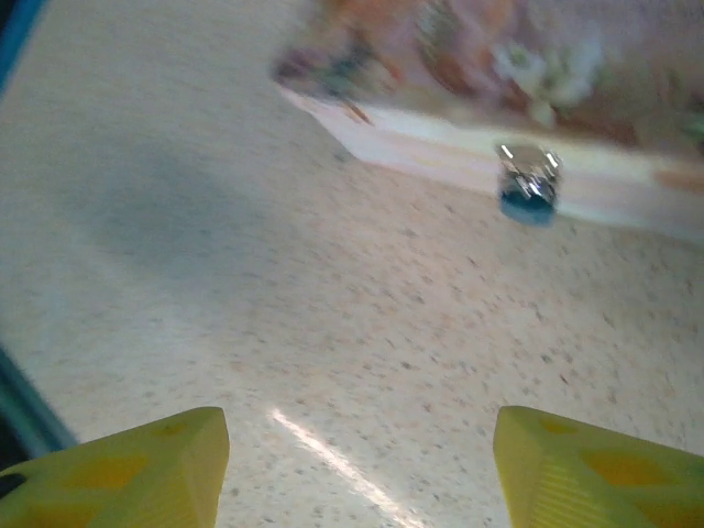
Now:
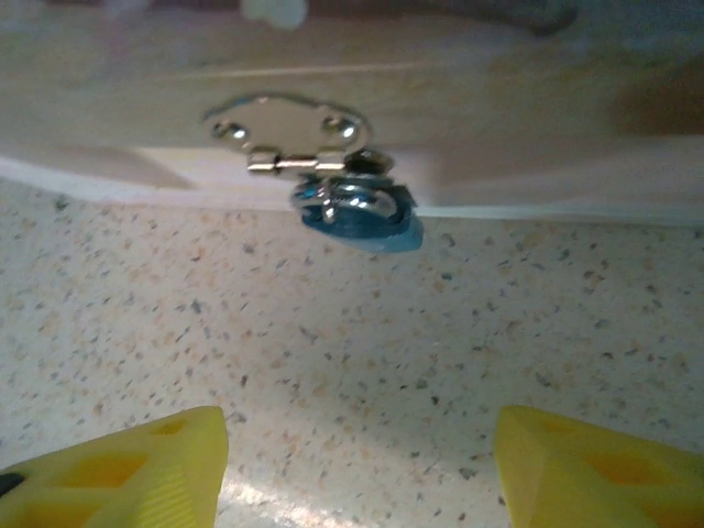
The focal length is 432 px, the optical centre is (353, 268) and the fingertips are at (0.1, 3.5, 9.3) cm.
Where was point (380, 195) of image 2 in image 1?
[547, 188]
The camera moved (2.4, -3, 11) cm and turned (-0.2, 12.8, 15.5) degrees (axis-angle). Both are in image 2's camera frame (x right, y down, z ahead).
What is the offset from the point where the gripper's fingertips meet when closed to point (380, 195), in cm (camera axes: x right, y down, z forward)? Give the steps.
Match in image 1: (547, 188)
Lens distortion: too large to triangulate
Depth by eye: about 8.2 cm
Right of the camera = (x - centre x) * depth / focal length = (380 - 353) * 8.2 / 432 = 0.5 cm
Down from the camera = (y - centre y) * depth / focal length = (195 - 268) * 8.2 / 432 = -1.4 cm
From the fingertips = (right, down, depth) - fingertips = (0.5, -1.4, 8.2) - (0.1, 3.5, 9.3) = (0.4, -4.9, -1.1) cm
Between the fingers? no
